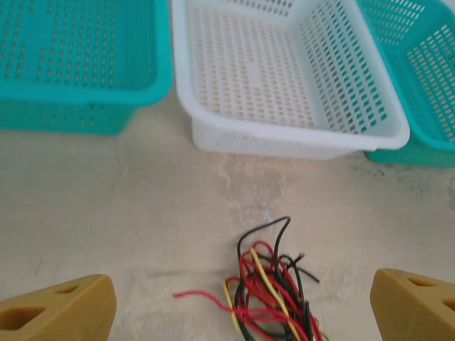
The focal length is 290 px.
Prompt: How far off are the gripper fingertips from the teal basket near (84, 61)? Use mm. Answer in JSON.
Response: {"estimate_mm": 349}

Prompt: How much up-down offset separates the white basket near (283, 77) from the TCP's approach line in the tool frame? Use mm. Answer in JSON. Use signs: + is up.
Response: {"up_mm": 13}

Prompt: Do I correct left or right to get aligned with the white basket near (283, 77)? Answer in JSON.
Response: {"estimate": "right"}

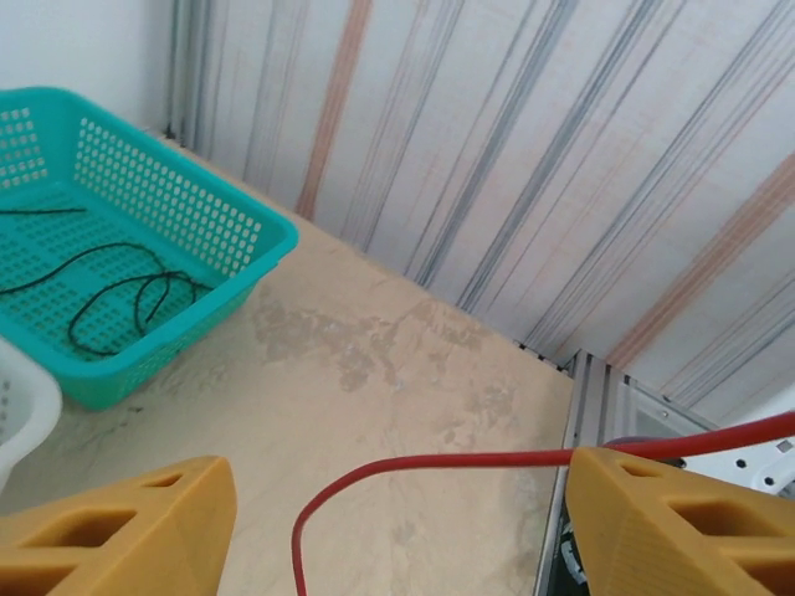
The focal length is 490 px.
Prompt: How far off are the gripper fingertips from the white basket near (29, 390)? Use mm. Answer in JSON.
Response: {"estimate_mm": 301}

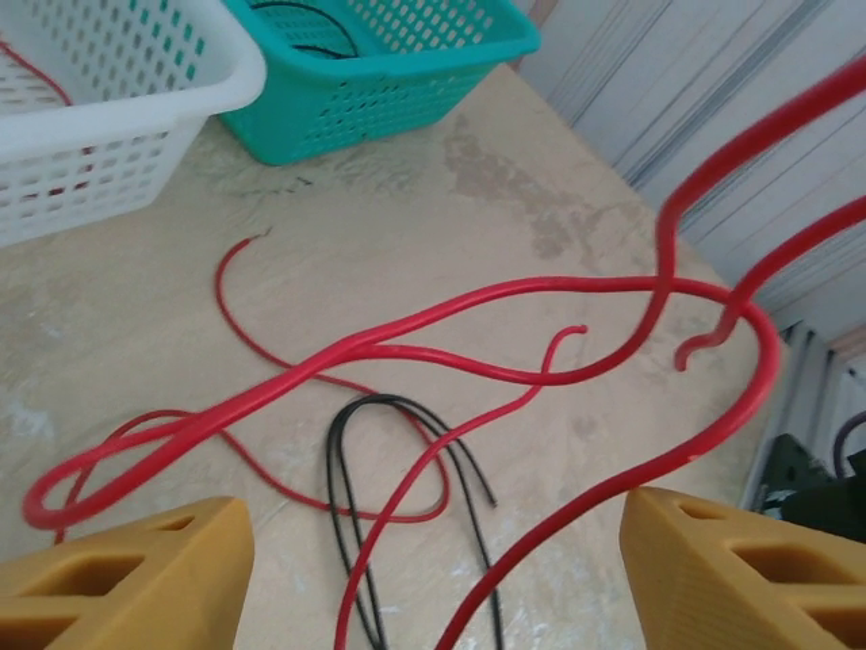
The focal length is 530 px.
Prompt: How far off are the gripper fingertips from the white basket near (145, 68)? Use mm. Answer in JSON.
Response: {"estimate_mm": 289}

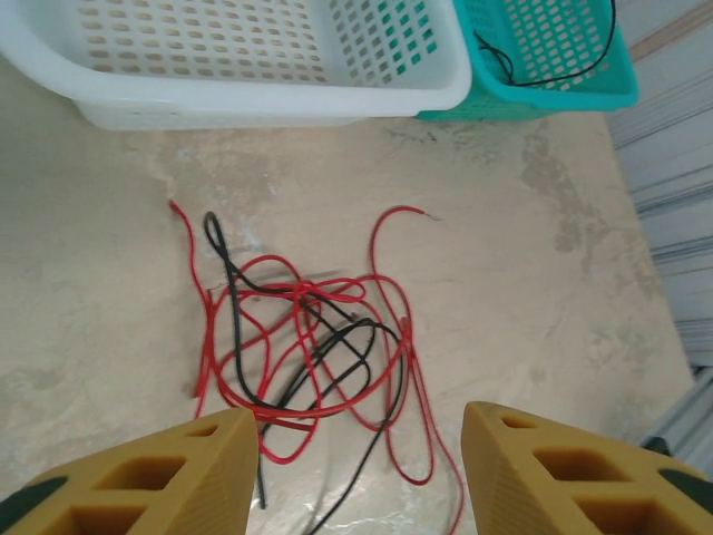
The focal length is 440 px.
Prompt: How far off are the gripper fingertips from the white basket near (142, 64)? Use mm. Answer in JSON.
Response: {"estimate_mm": 282}

